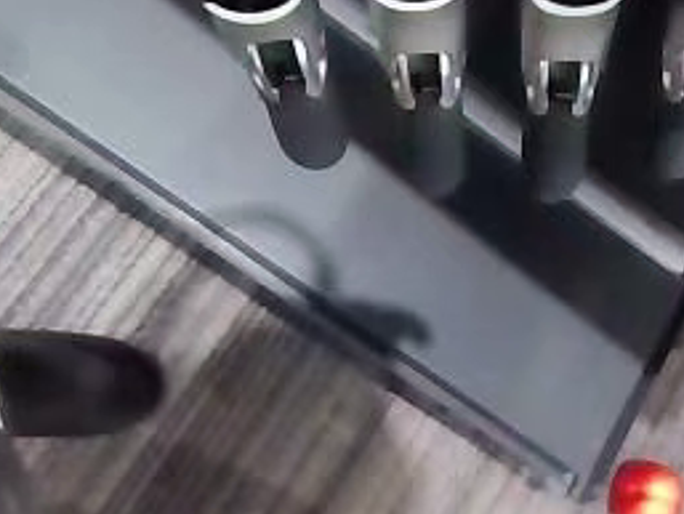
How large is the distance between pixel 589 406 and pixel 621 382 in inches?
1.17

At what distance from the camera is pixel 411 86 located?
157 mm

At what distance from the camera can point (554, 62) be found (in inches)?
5.62

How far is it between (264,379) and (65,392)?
127mm

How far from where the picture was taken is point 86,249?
60.2 centimetres

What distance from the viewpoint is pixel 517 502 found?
62.8 cm

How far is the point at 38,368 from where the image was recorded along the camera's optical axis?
0.56 meters

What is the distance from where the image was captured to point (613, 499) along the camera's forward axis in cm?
61.8

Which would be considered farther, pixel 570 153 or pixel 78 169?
pixel 78 169

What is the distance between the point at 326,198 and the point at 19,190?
222 mm

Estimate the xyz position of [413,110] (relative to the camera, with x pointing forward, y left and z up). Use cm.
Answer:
(16.3, -1.5, 2.8)

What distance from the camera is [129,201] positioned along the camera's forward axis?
0.61 meters

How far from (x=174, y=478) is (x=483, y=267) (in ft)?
0.87

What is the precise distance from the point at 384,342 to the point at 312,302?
48 millimetres

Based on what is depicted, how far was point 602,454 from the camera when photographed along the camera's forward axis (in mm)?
505

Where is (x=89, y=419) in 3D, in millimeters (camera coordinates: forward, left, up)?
(576, 163, -110)

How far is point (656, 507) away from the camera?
0.60 m

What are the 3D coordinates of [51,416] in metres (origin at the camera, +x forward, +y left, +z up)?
(0.560, 0.180, -0.104)

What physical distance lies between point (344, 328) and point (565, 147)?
329 millimetres
